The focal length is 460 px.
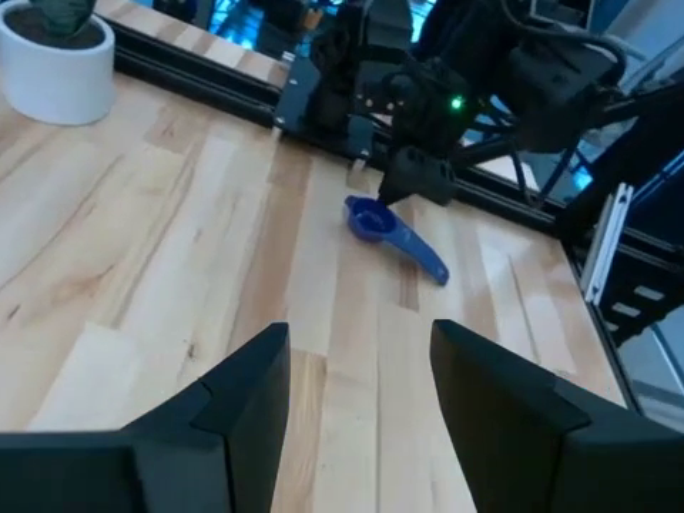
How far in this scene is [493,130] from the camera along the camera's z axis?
38.6 centimetres

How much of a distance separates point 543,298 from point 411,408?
0.30m

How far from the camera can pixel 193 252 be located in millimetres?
408

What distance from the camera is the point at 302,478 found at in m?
0.31

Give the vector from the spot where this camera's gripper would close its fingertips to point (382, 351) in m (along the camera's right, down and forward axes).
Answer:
(0.032, 0.066, 0.313)

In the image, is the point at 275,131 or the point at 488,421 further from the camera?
the point at 275,131

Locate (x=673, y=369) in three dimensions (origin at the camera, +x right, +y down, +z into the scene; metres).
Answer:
(1.393, 0.479, 2.001)

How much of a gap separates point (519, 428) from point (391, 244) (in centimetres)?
47.2

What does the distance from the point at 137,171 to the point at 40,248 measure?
13.3 centimetres

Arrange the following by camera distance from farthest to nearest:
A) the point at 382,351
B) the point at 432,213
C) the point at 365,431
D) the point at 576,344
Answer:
the point at 432,213
the point at 576,344
the point at 382,351
the point at 365,431

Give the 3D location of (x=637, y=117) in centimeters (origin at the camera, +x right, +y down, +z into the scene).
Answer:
(38.7, -18.2, 62.5)

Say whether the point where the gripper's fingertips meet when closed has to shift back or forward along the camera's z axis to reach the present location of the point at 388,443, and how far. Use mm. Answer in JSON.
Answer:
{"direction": "forward", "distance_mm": 251}

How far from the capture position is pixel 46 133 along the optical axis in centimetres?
43.0

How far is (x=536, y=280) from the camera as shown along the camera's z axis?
24.66 inches

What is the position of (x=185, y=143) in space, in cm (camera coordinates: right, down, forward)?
(-17.6, -12.7, 51.1)

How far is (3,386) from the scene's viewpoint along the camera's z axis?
26.9cm

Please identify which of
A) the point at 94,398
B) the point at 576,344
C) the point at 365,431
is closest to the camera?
the point at 94,398

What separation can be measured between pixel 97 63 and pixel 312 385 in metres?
0.36

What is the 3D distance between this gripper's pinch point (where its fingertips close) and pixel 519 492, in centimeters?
4.8

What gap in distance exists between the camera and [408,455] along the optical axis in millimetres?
361

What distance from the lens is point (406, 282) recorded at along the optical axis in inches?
19.84

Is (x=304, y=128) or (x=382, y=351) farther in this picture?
(x=304, y=128)

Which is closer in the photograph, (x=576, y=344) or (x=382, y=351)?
(x=382, y=351)

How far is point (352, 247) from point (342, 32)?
0.23 meters

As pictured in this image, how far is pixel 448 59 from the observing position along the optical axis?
1.267ft

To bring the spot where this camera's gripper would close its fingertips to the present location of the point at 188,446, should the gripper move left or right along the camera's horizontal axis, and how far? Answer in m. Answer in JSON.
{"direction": "left", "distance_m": 0.020}

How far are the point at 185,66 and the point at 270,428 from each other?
0.59 meters
